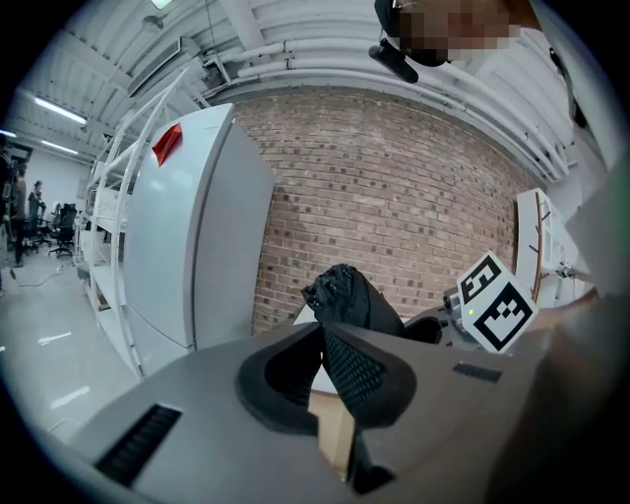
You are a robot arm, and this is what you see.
From where this photo was taken, how far away is the tall white cabinet seen at (187,246)?
A) 68cm
B) 35cm
B
At what distance from the camera does the brick wall seen at (394,187) appear?
A) 179cm
B) 123cm
C) 85cm
C
Estimate the distance from the camera to the spot at pixel (375,148).
A) 156cm
B) 282cm
C) 86cm
C
What is the Euclidean distance between the tall white cabinet seen at (187,246) and the umbrella seen at (349,294)?
A) 74cm
B) 46cm
B
how far between the brick wall seen at (394,187) and the spot at pixel (375,148)
A) 19cm
B) 31cm
B
Work out how far the spot at pixel (231,145) is from the camera's viewpoint.
A) 100cm
B) 66cm
C) 43cm
D) 28cm
C
distance camera the spot at pixel (353,134)
A) 47cm
B) 87cm
B
